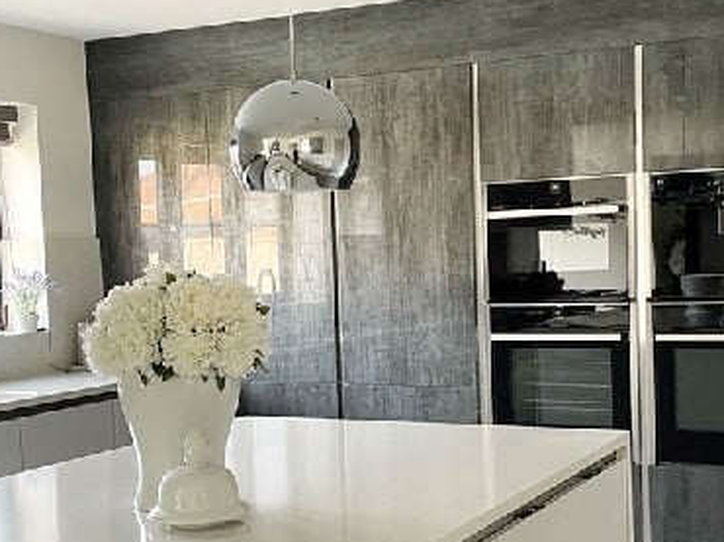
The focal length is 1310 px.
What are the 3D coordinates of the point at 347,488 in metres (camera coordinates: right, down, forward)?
(-0.03, 0.45, 2.70)

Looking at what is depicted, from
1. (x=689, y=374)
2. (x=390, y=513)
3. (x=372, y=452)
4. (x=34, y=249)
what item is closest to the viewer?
(x=390, y=513)

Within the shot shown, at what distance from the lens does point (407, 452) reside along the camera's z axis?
10.2ft

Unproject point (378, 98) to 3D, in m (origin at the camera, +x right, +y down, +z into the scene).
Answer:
(0.07, -0.69, 5.35)

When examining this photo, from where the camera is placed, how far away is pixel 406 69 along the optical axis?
529 centimetres

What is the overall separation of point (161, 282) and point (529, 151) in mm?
2883

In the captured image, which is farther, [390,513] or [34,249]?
[34,249]

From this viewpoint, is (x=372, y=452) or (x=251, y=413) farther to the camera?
(x=251, y=413)

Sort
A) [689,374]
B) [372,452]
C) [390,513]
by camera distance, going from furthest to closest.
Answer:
1. [689,374]
2. [372,452]
3. [390,513]

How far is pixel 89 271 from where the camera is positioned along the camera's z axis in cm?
604

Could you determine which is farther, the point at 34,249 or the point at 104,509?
the point at 34,249

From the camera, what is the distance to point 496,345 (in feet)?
17.0

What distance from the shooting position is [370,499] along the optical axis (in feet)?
8.42

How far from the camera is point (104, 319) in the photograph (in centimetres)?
236

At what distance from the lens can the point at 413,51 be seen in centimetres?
527

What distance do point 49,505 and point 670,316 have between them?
2787mm

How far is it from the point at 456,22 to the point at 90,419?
82.9 inches

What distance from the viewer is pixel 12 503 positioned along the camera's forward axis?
2.67 meters

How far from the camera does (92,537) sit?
2.34 meters

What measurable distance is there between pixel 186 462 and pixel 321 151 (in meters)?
0.94

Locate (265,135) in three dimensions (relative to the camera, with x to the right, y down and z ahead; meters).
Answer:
(-0.22, -0.31, 3.05)

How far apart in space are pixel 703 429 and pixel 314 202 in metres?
1.85

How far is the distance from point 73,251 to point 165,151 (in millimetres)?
618
